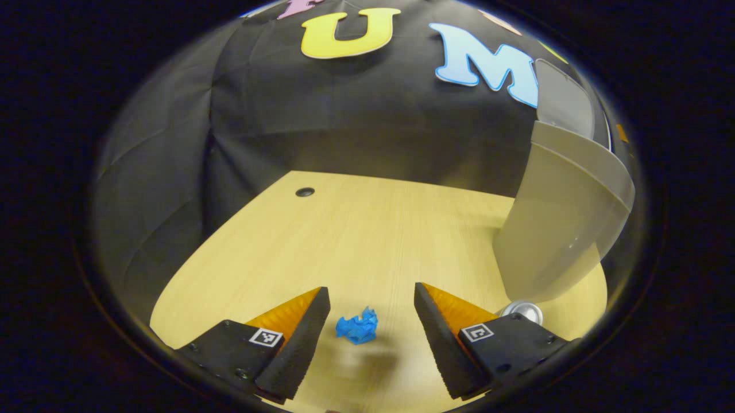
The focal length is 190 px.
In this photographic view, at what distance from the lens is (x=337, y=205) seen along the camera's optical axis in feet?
1.461

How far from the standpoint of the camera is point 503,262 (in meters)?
0.274

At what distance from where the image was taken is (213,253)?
274 mm

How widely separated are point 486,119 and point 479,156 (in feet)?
0.433

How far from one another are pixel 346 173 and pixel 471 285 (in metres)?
0.489

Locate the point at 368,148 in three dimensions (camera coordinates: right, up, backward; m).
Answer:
(0.001, 0.207, -0.510)

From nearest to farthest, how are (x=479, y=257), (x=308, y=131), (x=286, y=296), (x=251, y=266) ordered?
(x=286, y=296), (x=251, y=266), (x=479, y=257), (x=308, y=131)

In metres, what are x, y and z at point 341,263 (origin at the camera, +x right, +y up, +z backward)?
(-0.044, -0.101, -0.300)

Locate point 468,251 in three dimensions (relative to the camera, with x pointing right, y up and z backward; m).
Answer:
(0.205, -0.093, -0.326)

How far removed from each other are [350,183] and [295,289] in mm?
380

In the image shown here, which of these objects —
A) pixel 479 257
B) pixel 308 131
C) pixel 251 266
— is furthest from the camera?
pixel 308 131

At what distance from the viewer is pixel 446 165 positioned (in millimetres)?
498

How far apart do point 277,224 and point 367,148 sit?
342 millimetres

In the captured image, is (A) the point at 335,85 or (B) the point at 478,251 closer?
(B) the point at 478,251

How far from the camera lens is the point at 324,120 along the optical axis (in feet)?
1.549

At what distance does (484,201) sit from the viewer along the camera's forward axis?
0.493 metres

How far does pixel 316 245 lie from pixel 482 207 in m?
0.459

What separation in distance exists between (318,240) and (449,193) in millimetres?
410

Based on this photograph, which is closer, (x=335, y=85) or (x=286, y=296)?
(x=286, y=296)

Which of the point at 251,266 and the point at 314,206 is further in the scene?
the point at 314,206

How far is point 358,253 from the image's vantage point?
32.0 centimetres

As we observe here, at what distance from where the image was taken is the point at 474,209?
0.457 m

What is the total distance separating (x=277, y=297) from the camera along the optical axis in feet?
0.749
